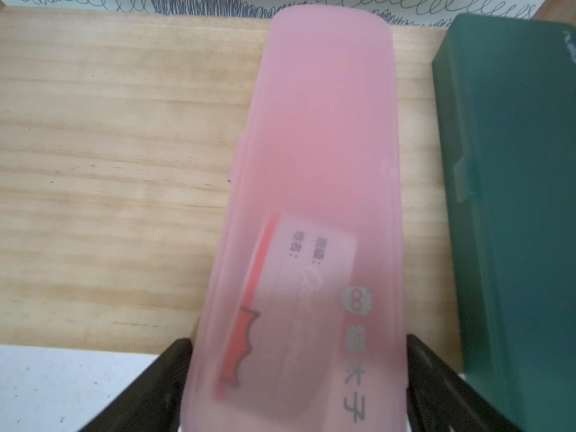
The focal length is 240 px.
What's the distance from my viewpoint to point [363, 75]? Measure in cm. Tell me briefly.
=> Point [363, 75] has a depth from the camera of 13.1 cm.
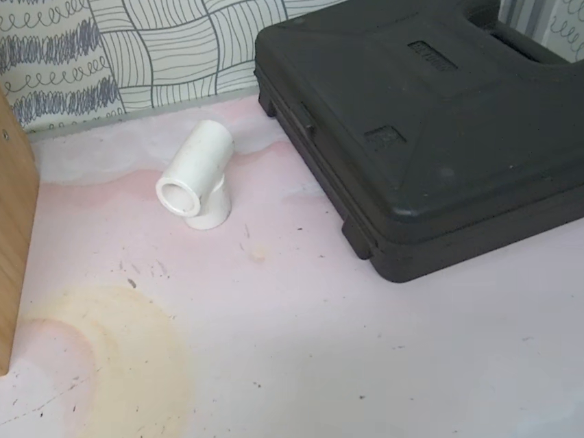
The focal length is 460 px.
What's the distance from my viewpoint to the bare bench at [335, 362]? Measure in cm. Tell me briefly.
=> The bare bench at [335, 362] has a depth from the camera of 27.0 cm.
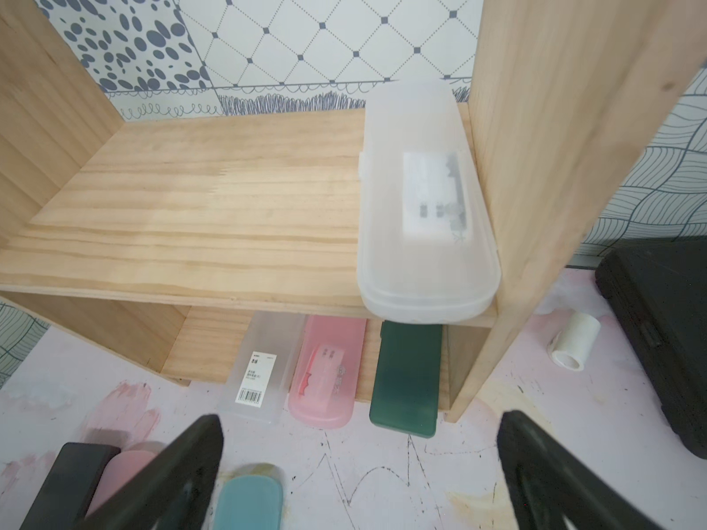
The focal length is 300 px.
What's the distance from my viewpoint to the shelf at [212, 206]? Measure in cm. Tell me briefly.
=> The shelf at [212, 206] has a depth from the camera of 23.3 cm.
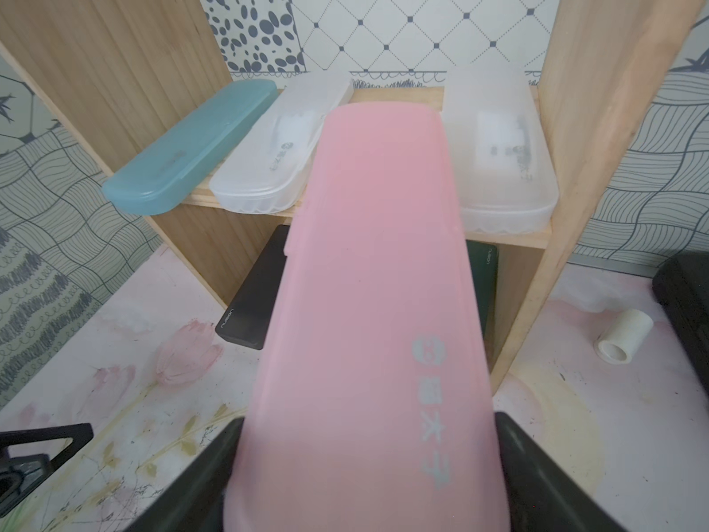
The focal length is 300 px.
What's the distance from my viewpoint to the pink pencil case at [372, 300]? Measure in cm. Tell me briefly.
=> The pink pencil case at [372, 300] has a depth from the camera of 10.7 cm.
